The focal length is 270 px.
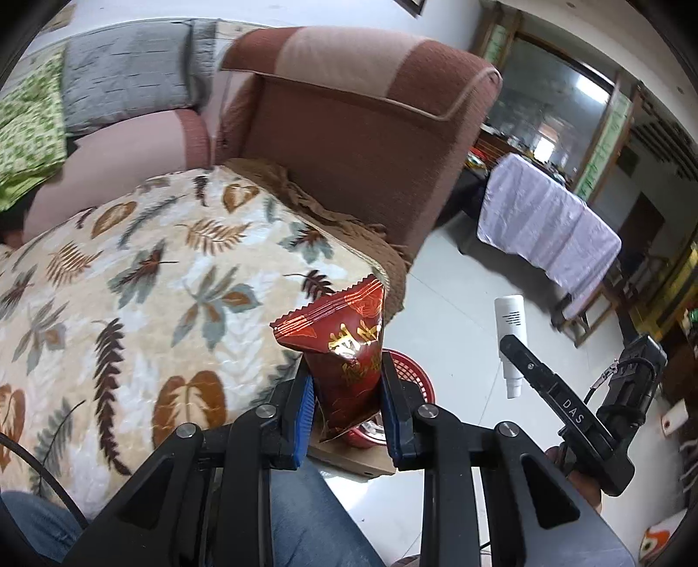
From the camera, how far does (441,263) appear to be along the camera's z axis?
1509 mm

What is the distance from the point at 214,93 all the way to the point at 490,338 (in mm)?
1575

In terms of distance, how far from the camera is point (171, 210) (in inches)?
20.70

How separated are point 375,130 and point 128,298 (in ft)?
2.088

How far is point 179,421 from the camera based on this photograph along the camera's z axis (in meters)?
0.257

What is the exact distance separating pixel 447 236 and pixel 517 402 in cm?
125.2

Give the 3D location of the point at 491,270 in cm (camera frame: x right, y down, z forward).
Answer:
(99.5, -13.8, 165.6)

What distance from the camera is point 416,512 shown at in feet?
1.781

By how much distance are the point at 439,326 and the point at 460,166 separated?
721 millimetres

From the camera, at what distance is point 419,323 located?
1.100m

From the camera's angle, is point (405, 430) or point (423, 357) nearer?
point (405, 430)

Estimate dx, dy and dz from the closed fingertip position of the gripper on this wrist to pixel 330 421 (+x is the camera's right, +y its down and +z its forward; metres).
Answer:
(-0.007, 0.023, -0.022)

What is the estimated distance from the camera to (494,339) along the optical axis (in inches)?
45.91

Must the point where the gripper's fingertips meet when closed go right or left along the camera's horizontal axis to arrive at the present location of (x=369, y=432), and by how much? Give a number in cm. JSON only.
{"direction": "right", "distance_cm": 4.1}

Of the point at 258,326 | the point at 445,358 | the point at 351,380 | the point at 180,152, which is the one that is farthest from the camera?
the point at 445,358

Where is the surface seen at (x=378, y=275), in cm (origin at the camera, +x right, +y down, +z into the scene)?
(6.4, -3.0, 55.5)

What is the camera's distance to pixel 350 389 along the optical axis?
103 mm

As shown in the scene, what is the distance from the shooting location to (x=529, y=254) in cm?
140.3

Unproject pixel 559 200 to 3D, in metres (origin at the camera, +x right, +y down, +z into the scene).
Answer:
(1.222, -0.516, 1.124)

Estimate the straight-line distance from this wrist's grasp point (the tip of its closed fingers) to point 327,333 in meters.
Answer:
0.035

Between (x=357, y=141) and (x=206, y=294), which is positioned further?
(x=357, y=141)

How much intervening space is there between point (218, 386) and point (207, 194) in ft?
1.702

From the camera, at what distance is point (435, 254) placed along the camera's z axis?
1.571m

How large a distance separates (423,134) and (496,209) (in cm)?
116.9

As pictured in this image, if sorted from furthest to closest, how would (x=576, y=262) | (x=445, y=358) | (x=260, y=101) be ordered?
(x=576, y=262), (x=445, y=358), (x=260, y=101)

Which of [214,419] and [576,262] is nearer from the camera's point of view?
[214,419]

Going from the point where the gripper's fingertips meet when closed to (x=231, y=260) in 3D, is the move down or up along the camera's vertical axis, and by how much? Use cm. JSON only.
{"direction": "up", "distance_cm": 9.1}
